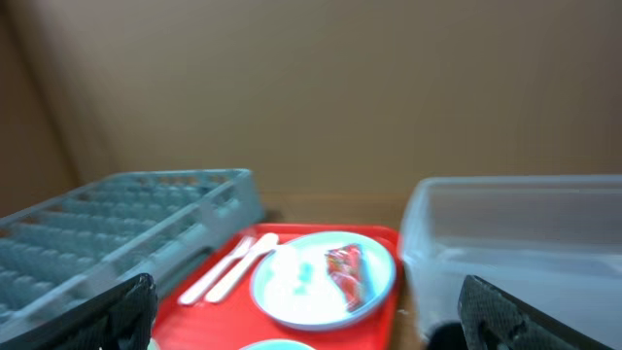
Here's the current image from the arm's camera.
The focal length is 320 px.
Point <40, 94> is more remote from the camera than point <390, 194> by 0.243 metres.
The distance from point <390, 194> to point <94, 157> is 0.909 metres.
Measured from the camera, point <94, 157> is 0.982 metres away.
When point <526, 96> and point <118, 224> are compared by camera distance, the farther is point <118, 224>.
